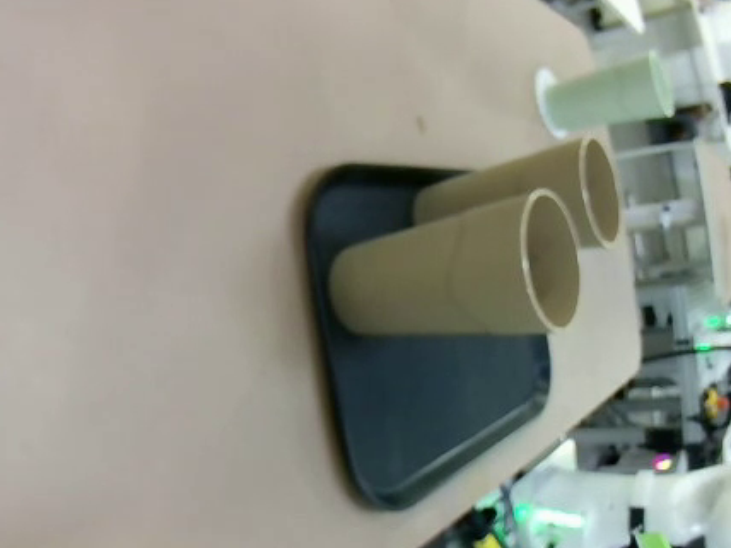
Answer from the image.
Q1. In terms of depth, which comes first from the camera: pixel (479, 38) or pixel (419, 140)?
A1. pixel (419, 140)

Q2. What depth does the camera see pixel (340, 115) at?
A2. around 18.7 in

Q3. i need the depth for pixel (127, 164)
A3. around 13.1 in

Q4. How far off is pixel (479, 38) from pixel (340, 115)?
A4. around 11.2 in

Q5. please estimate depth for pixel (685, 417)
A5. around 79.0 in

